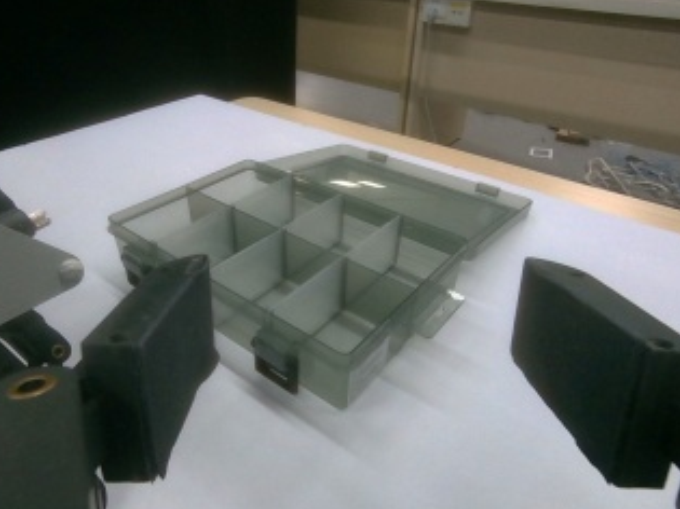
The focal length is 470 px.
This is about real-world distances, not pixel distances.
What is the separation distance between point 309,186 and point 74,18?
781 millimetres

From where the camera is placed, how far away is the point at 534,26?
1.47 meters

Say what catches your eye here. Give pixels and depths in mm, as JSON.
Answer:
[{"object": "open compartment box", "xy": [318, 253], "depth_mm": 284}]

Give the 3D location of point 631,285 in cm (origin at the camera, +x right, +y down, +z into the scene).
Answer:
(19.9, 2.1, 32.9)

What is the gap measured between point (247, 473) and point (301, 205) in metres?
0.21

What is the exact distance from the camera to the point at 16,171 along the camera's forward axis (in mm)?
441

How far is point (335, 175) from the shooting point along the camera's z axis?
1.470 ft

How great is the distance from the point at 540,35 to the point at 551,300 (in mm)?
1652

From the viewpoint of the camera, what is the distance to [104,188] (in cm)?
41.8

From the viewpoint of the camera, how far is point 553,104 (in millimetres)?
1562

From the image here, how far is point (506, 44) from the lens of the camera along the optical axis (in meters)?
1.54

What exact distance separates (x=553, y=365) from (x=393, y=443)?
14.8 cm

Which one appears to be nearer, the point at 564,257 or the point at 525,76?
the point at 564,257

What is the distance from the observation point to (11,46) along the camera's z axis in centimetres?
76.9

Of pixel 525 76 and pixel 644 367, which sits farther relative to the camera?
pixel 525 76

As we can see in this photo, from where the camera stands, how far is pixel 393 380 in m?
0.25

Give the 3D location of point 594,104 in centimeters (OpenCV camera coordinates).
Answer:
(80.0, -47.3, 150.1)

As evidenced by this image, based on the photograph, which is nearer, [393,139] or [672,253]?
[672,253]
